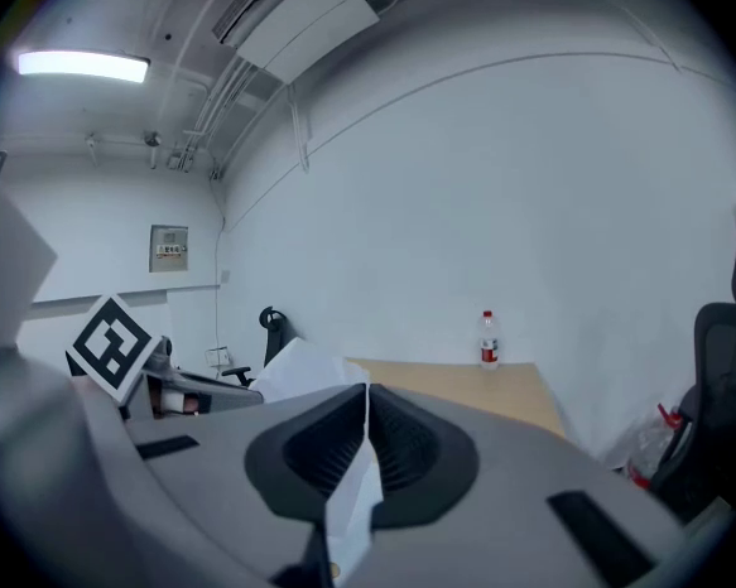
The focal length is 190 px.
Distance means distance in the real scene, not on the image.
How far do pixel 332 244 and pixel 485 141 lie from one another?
0.93 metres

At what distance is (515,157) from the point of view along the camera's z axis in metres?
0.54

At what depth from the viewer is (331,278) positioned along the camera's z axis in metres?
1.11

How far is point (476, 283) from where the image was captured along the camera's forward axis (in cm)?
70.1

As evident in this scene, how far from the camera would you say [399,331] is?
907 millimetres

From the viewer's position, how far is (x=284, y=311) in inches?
55.39

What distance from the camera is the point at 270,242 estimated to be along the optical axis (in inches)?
57.11

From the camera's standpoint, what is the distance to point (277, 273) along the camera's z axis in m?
1.42

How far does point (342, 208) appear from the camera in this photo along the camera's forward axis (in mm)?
1024

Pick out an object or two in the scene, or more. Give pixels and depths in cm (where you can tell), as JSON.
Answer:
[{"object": "sheet", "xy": [298, 371]}, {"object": "plastic bottle", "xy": [490, 338], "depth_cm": 63.8}]

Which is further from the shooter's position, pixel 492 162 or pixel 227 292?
pixel 227 292

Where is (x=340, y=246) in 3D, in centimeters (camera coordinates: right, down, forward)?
(-15.9, -26.9, 105.5)

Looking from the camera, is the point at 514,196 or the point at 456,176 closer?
the point at 514,196

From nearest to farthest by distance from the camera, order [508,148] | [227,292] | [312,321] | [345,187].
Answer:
[508,148]
[345,187]
[312,321]
[227,292]

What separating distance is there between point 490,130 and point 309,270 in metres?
1.24

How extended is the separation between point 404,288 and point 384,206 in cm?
41.9

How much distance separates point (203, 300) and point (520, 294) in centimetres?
289.0

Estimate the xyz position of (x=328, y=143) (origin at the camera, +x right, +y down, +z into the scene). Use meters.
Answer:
(-0.263, -0.999, 1.045)
